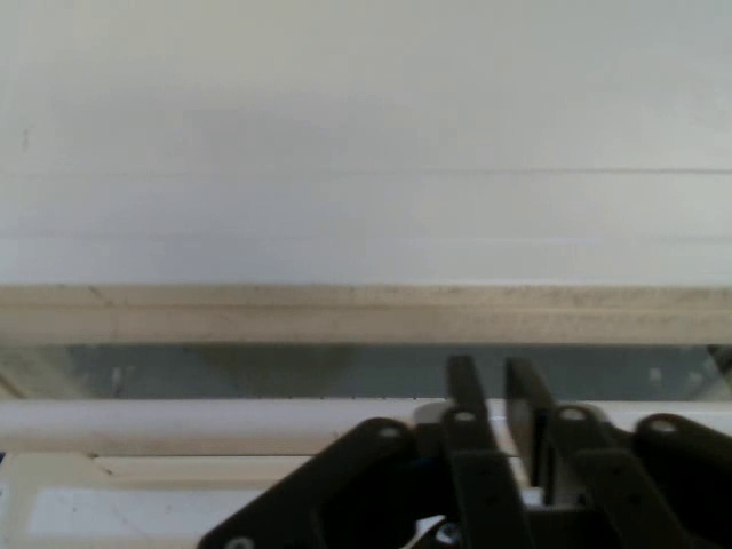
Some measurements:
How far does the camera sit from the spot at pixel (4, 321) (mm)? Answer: Around 309 millimetres
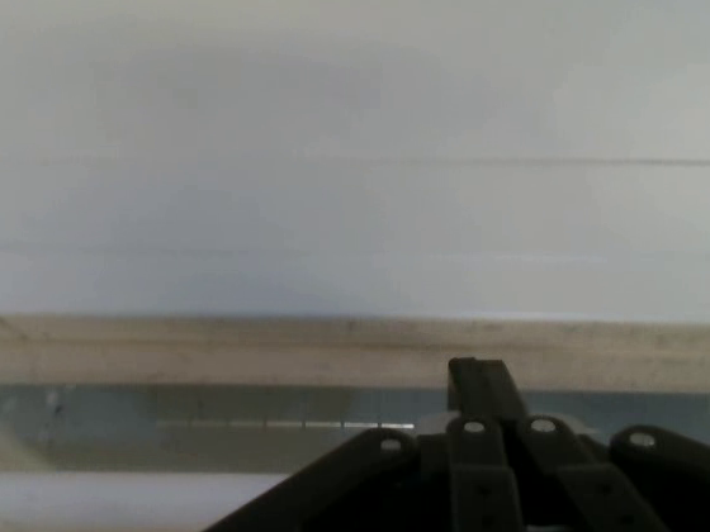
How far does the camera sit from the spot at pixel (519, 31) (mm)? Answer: Around 292 millimetres
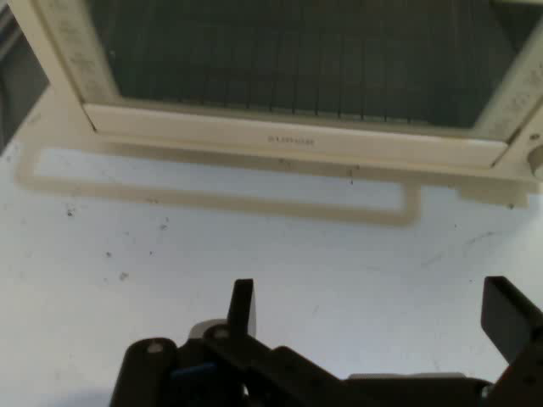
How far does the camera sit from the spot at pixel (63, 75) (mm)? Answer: Around 407 millimetres
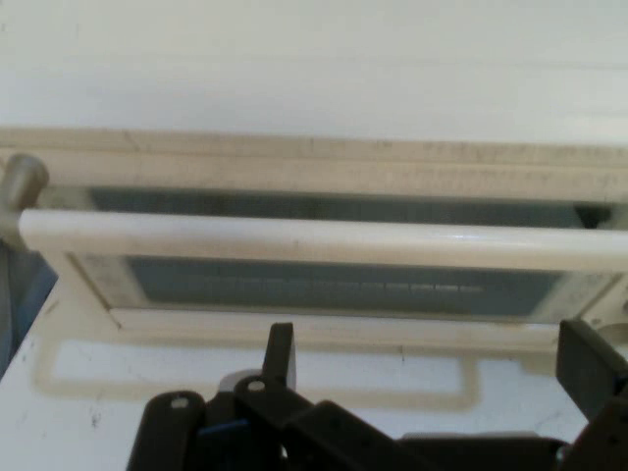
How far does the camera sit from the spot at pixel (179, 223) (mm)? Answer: Around 317 millimetres
